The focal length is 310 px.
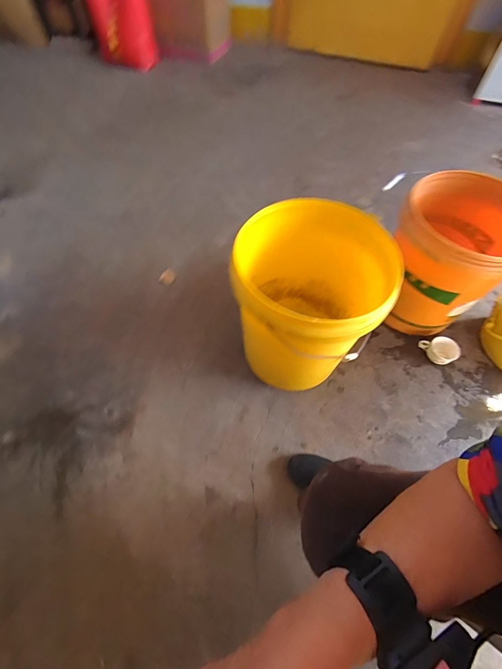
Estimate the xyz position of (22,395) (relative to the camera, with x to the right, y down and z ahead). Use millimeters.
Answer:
(-585, 156, 805)

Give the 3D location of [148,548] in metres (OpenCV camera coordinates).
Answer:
(-0.211, 0.441, 0.649)

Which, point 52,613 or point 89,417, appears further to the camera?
point 89,417

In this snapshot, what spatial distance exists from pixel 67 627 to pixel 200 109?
2021 millimetres

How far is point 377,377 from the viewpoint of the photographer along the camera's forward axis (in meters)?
0.856

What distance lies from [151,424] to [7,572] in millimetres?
372

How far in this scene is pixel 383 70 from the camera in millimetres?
1785

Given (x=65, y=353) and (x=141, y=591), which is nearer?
(x=141, y=591)

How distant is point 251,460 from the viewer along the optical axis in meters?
0.745

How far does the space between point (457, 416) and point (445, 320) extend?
252mm

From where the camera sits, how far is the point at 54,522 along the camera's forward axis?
0.664m

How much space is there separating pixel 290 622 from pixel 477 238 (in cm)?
99.7

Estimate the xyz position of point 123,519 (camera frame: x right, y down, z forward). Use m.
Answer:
(-0.273, 0.395, 0.674)

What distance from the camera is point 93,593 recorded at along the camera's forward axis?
0.615 meters

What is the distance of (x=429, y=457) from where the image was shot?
74.9cm

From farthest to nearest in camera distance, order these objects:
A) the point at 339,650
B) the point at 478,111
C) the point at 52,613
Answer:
the point at 478,111 > the point at 52,613 > the point at 339,650

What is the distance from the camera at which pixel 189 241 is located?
1150mm

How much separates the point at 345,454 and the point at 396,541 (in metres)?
0.553

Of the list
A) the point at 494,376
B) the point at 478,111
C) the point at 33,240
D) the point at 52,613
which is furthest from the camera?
the point at 478,111

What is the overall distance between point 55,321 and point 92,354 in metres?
0.185

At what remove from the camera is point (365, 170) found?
1.503m

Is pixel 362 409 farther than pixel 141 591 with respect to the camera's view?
Yes

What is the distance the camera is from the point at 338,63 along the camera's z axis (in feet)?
5.149
